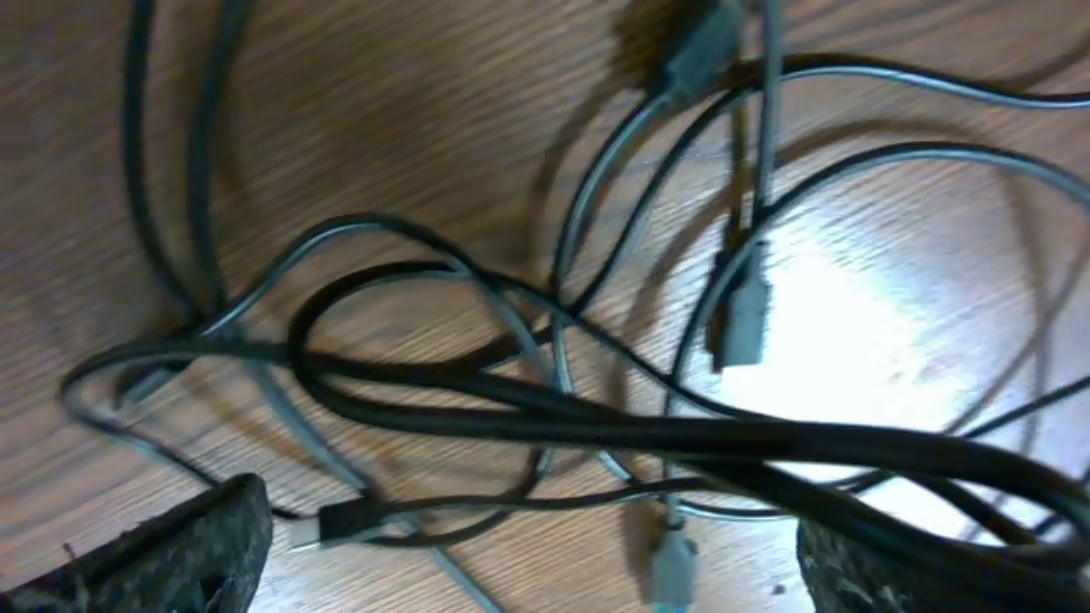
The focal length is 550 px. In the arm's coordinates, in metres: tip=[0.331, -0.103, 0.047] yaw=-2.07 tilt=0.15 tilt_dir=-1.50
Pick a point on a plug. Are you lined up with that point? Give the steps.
Plug: at (702, 51)
Going straight down, the gripper lands at: (514, 364)
Gap right in the image ≈ 0.041 m
Gap up in the image ≈ 0.076 m
Image right, in the arm's axes = (cos(yaw), sin(yaw)) = (cos(-2.07), sin(-2.07)) = (-0.479, -0.878)
Image up, in the arm's axes = (-sin(yaw), cos(yaw)) = (0.878, -0.479)
Move = gap right * image right + gap up * image up = 0.041 * (-0.479, -0.878) + 0.076 * (0.878, -0.479) = (0.047, -0.072) m
Goal = tip + move = (0.331, -0.103) + (0.047, -0.072) = (0.378, -0.175) m
Length of the move = sqrt(0.047^2 + (-0.072)^2) = 0.086 m
Lined up (within 0.02 m)? 0.086 >= 0.02, so no
